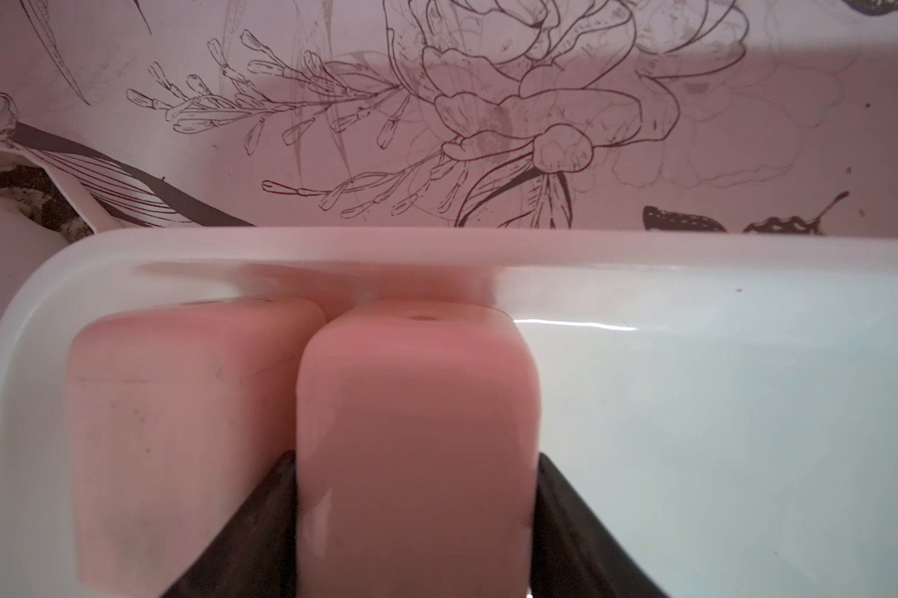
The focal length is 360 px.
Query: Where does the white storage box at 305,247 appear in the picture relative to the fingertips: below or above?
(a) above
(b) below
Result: a
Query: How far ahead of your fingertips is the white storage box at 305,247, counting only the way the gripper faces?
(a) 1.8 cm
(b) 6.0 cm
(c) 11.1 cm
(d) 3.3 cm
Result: a
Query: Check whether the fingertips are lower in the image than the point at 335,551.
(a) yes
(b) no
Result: b
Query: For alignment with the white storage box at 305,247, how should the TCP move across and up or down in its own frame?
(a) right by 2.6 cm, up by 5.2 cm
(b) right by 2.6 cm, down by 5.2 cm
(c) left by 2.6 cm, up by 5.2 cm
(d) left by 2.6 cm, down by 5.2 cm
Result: c
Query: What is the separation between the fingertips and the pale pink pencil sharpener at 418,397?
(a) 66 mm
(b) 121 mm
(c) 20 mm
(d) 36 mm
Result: d
